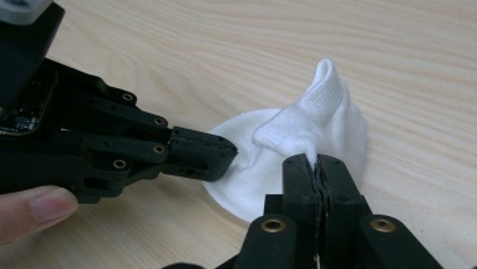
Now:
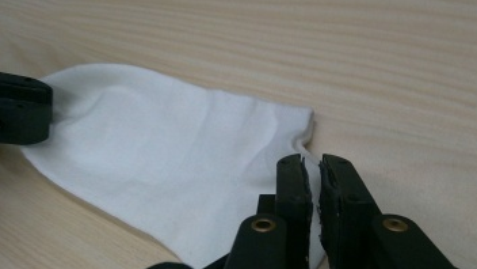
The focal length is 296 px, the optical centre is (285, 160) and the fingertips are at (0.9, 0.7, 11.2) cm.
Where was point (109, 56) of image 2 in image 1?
[240, 95]
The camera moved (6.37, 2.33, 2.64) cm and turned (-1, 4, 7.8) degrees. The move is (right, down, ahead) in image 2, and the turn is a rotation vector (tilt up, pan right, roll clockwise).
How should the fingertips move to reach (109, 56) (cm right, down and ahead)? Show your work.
Match in image 1: (240, 95)
Lens distortion: small
Without the rotation = (240, 95) rotated by (1, -4, -7.8) degrees = (209, 97)
Shift in x = 209 - 109 = 100 px
Pixels from centre = 209 - 285 = -76 px
Depth = (focal length · move right - pixels from centre · move ahead) / shift = (296 · 6.37 - (-76) · 2.64) / 100 = (1885.52 - (-200.64)) / 100 = 2086.16 / 100 = 20.9 cm
Right of the camera ≈ -12.6 cm
Down from the camera ≈ -7.4 cm
Offset = (right, down, depth) - fingertips = (-12.6, -7.4, 20.9) - (0.9, 0.7, 11.2) = (-13.5, -8.1, 9.7) cm
Is that point where the fingertips would close? no
